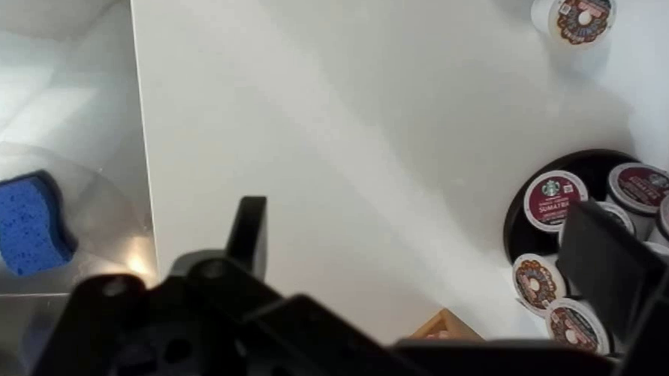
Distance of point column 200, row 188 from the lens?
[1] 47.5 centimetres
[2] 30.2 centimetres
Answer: [1] 47.5 centimetres
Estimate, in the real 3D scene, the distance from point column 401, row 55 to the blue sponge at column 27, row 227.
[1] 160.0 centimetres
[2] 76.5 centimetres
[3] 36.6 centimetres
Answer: [3] 36.6 centimetres
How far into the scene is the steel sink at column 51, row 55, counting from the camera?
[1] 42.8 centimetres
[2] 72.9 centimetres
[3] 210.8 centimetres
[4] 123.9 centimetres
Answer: [1] 42.8 centimetres
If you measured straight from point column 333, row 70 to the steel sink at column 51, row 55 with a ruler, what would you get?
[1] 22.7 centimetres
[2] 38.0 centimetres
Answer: [1] 22.7 centimetres
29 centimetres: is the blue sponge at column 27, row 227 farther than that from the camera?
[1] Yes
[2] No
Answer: [1] Yes
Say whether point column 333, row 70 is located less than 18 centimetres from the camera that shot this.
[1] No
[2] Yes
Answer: [1] No
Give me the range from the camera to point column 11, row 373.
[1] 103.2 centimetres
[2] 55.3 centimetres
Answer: [2] 55.3 centimetres
